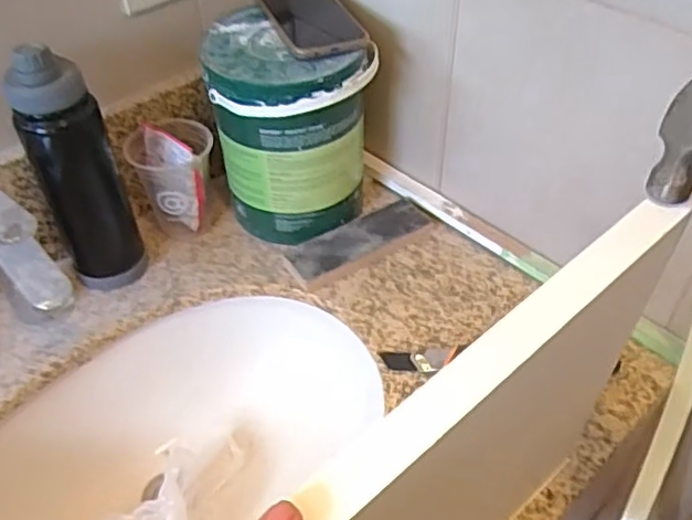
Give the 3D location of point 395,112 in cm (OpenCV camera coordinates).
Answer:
(6.1, -18.0, 81.8)

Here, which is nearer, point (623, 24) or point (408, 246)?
point (623, 24)

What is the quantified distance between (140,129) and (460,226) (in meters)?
0.388

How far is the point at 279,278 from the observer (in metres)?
0.759

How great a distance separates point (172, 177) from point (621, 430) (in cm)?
52.7

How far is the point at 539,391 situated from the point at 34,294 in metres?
0.461

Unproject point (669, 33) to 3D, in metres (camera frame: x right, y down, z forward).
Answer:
(0.253, -0.177, 0.527)

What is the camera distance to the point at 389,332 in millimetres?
707

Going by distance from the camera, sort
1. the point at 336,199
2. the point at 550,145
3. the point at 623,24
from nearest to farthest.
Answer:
the point at 623,24 → the point at 550,145 → the point at 336,199

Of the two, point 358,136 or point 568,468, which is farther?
point 358,136

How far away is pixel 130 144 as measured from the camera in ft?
2.471

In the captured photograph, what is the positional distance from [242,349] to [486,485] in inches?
14.16

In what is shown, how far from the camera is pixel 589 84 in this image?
606 millimetres

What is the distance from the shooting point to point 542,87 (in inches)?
25.36

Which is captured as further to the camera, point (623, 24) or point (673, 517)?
point (673, 517)

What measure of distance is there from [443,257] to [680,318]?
25.7cm

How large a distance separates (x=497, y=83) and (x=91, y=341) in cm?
50.1

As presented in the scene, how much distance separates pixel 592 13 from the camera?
0.570m

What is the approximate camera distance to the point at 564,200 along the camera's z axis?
2.276 ft

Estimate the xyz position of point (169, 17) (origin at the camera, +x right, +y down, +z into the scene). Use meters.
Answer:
(-0.196, -0.270, 0.747)

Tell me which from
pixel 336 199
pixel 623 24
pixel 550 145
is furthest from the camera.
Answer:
pixel 336 199

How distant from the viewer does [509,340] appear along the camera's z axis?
30.8cm

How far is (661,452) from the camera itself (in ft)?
2.224
